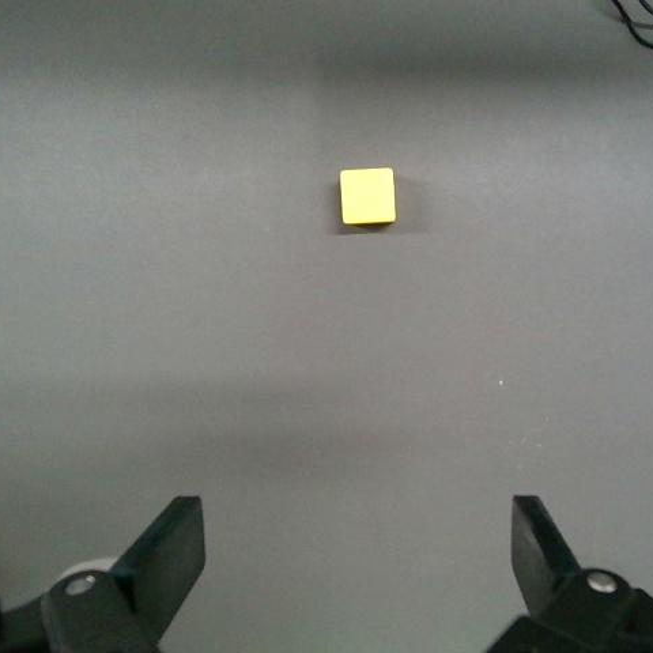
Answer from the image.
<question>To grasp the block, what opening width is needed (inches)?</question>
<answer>approximately 2.1 inches</answer>
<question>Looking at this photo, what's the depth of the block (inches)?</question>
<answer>approximately 19.8 inches</answer>
